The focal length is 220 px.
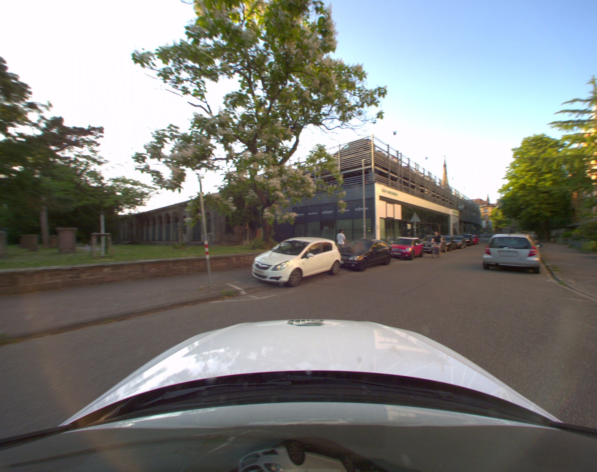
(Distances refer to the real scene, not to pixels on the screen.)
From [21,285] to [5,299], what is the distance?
1.87 ft

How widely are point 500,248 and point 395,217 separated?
39.7 feet

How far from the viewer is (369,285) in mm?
6983

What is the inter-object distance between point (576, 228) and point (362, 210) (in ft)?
61.9

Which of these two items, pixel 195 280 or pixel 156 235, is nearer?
pixel 195 280

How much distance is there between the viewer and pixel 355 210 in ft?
64.3

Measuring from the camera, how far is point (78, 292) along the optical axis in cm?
587

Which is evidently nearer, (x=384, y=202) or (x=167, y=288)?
(x=167, y=288)

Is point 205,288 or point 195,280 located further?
point 195,280

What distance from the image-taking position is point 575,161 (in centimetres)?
1904

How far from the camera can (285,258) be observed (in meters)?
7.32

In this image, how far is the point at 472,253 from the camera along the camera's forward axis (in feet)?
57.5

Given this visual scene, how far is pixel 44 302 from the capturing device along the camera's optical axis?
5043mm

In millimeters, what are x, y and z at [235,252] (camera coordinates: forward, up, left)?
(12313, -975, 3715)

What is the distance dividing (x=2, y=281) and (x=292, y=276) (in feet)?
24.2

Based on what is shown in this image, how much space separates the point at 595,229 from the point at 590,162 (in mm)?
6892

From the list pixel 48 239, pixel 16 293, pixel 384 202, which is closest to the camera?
pixel 16 293

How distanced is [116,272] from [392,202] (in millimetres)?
20195

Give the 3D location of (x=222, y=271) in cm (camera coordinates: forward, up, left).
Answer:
(916, -149, 328)

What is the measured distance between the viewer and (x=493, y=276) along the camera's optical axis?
8204 mm

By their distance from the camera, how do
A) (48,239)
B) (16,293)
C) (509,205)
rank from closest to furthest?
(16,293)
(48,239)
(509,205)

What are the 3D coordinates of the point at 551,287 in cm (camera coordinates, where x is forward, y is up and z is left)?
(658, -153, -732)

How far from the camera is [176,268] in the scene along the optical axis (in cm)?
831
